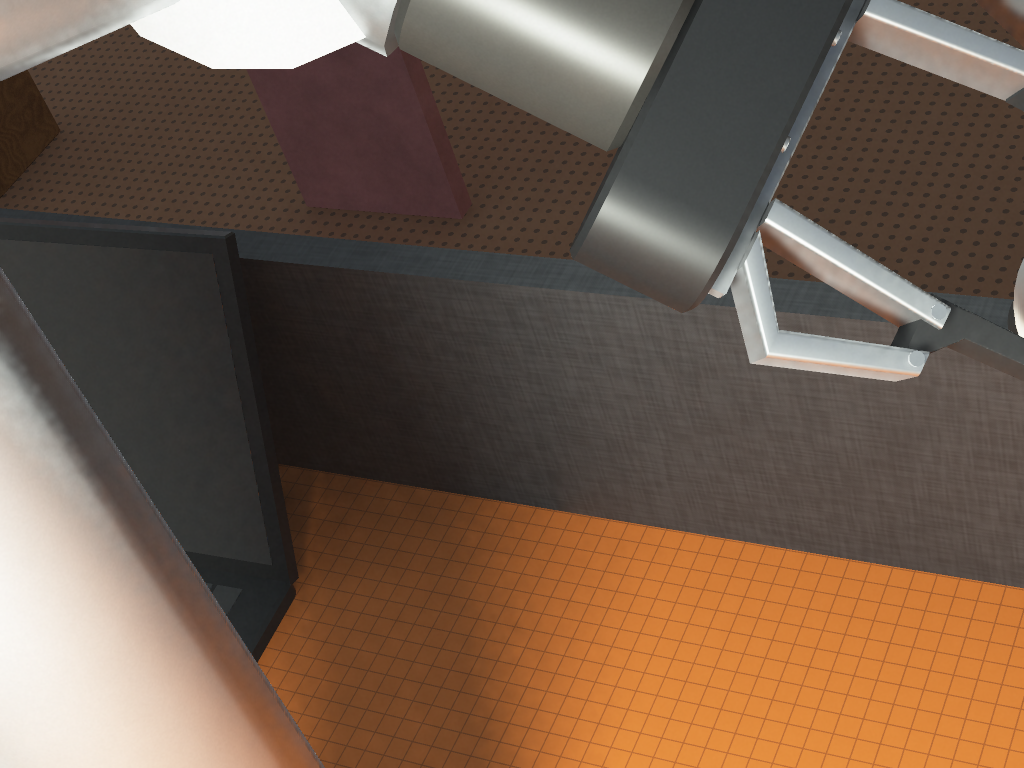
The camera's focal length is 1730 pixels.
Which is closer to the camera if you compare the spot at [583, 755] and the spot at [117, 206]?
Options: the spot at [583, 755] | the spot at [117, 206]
the spot at [583, 755]

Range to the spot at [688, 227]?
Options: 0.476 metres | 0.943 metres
0.476 metres

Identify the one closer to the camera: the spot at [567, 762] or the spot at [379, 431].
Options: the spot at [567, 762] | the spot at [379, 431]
the spot at [567, 762]

